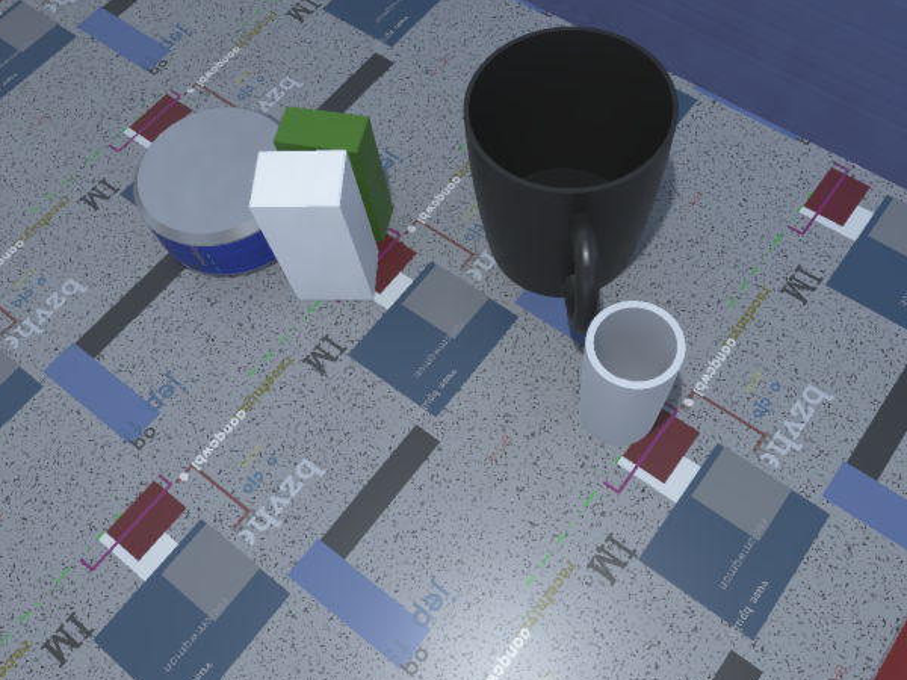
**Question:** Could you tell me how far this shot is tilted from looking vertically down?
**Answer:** roughly 28 deg

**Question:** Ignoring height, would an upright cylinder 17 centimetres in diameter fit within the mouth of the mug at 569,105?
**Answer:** nope

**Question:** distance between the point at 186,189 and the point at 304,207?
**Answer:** roughly 10 centimetres

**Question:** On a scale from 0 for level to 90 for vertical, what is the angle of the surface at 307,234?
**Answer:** roughly 90 deg

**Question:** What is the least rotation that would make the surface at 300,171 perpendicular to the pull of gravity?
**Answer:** roughly 0 deg

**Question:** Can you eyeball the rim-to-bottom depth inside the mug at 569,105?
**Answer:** roughly 8 centimetres

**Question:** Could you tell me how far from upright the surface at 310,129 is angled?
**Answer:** roughly 90 deg

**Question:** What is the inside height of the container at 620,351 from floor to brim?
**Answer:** roughly 6 centimetres

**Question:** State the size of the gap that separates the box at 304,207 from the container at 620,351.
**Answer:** roughly 11 centimetres

